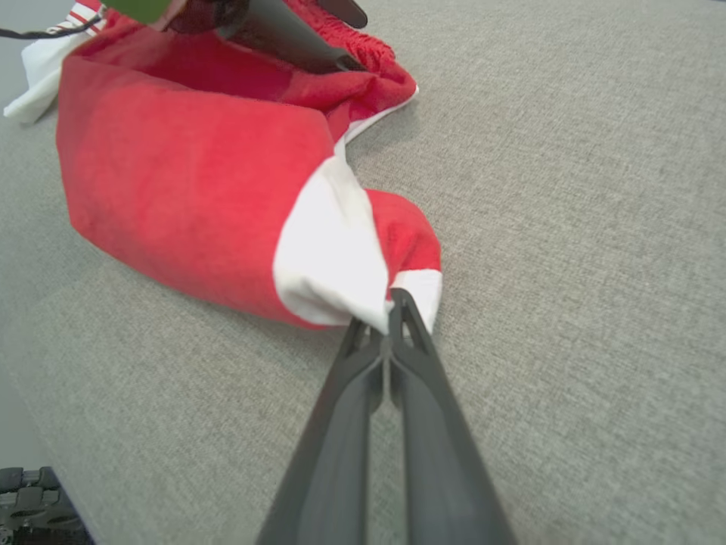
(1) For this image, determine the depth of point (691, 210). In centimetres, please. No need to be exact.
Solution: 12 cm
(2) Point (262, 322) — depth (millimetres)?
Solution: 144 mm
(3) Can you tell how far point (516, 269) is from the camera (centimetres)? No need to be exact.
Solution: 13 cm
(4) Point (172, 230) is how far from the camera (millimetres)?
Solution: 117 mm
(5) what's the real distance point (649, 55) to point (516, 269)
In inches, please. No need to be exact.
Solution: 6 in
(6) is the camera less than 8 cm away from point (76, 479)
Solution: no
